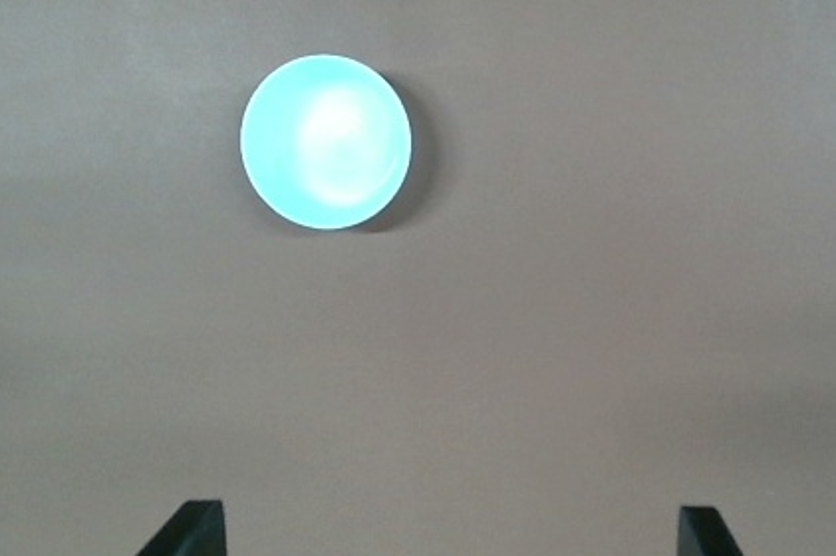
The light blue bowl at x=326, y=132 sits 44 cm from the gripper's fingertips.
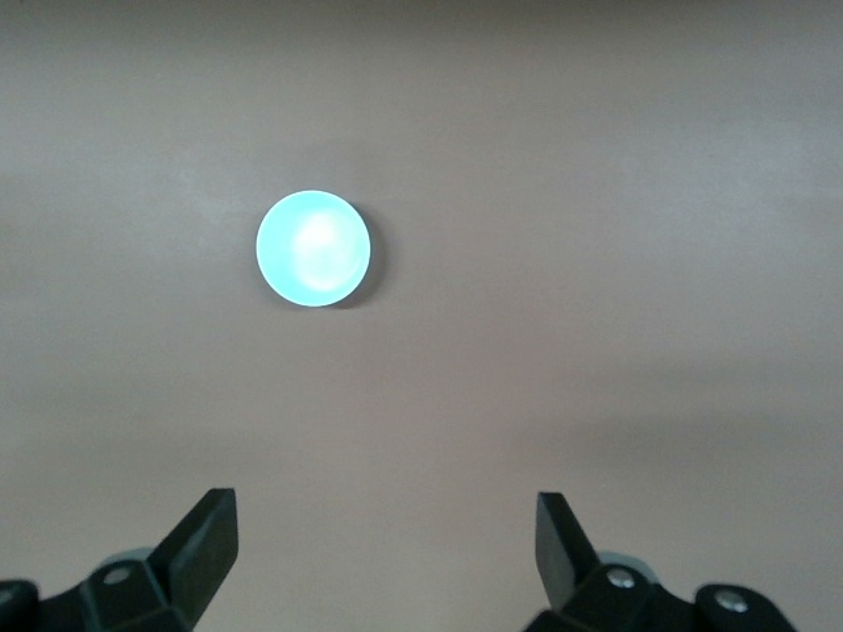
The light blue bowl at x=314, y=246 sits 44 cm from the gripper's fingertips.
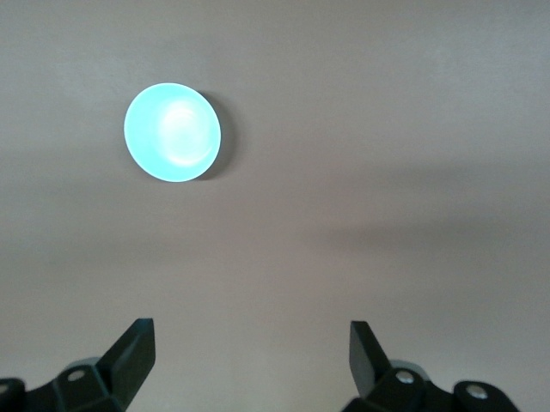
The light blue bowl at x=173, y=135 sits 34 cm from the gripper's fingertips.
